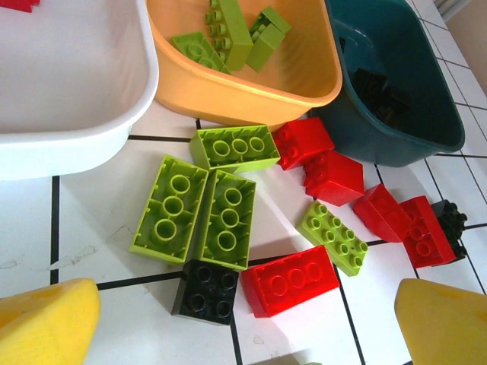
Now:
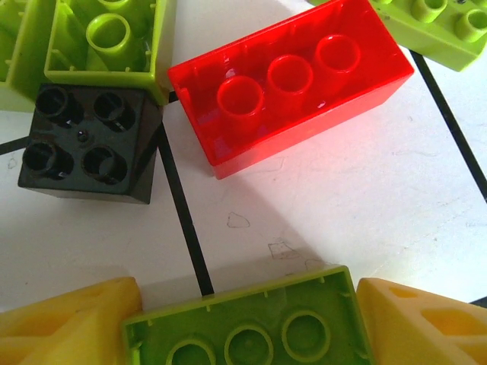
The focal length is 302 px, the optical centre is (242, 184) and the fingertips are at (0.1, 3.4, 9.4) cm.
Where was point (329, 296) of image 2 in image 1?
out of view
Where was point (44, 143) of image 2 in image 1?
[200, 296]
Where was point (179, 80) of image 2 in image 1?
[257, 273]
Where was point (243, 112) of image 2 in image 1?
[280, 293]
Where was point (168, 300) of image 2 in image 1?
out of view
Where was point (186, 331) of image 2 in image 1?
out of view
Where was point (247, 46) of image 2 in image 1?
[283, 261]
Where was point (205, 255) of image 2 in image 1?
[242, 356]
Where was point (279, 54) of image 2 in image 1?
[293, 267]
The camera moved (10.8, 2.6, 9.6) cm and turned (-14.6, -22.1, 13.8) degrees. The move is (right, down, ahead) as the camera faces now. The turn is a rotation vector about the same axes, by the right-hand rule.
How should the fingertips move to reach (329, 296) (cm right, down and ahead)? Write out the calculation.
In image 1: out of view, so can't triangulate
Estimated depth ≈ 8.5 cm
Right of the camera = (x − centre x) × depth / focal length = (329 − 242) × 8.5 / 302 = 2.4 cm
Down from the camera = (y − centre y) × depth / focal length = (296 − 184) × 8.5 / 302 = 3.2 cm
From the fingertips = (right, down, depth) − fingertips = (2.4, 3.2, 8.5) − (0.1, 3.4, 9.4) = (2.3, -0.2, -0.9) cm
Would closing now pinch that exact spot? maybe
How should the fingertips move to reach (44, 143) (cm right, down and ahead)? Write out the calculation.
In image 1: (200, 296)
Lens distortion: small
With the camera's turn undone = (200, 296) rotated by (14.6, 22.1, -13.8) degrees = (335, 209)
Parallax in x = 335 − 44 = 291 px
Pixels from centre = 335 − 242 = 93 px
Depth = (focal length × move right − pixels from centre × move ahead) / parallax = (302 × 10.8 − 93 × 9.6) / 291 = (3261.6 − 892.8) / 291 = 2368.8 / 291 = 8.1 cm
Right of the camera = (x − centre x) × depth / focal length = (44 − 242) × 8.1 / 302 = -5.3 cm
Down from the camera = (y − centre y) × depth / focal length = (143 − 184) × 8.1 / 302 = -1.1 cm
From the fingertips = (right, down, depth) − fingertips = (-5.3, -1.1, 8.1) − (0.1, 3.4, 9.4) = (-5.4, -4.5, -1.3) cm
Would closing now pinch that exact spot? no
